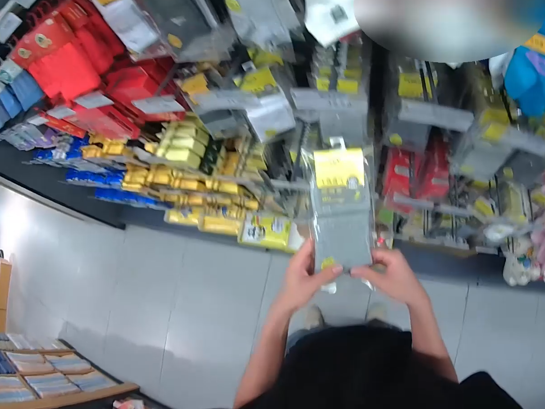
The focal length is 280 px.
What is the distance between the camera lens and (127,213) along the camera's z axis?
1931 millimetres

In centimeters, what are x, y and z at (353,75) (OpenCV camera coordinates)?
(14.4, -24.0, 45.3)

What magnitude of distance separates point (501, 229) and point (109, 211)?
2464 mm

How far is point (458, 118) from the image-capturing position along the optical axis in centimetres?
30.0

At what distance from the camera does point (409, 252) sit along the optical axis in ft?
4.86

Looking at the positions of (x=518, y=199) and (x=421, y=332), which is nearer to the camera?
(x=421, y=332)

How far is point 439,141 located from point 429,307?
0.51 metres

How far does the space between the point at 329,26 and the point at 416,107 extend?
0.481 feet

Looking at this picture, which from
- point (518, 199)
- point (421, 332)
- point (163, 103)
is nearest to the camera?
point (421, 332)

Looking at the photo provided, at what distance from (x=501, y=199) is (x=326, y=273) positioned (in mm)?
630

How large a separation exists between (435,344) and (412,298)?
9.9 centimetres

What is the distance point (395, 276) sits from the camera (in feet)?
1.30

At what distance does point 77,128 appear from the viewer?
78.4 cm

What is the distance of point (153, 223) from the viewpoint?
1.86 m

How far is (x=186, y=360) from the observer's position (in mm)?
1437

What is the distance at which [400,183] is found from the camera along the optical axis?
77.8 cm

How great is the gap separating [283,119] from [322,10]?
1.165 feet

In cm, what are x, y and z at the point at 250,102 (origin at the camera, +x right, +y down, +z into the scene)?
(-3.4, -15.3, 39.6)

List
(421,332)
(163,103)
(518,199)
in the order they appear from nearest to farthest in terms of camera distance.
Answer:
1. (421,332)
2. (163,103)
3. (518,199)

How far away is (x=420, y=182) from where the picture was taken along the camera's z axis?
73.1 centimetres

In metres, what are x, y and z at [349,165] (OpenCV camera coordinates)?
(0.110, -0.058, 0.388)
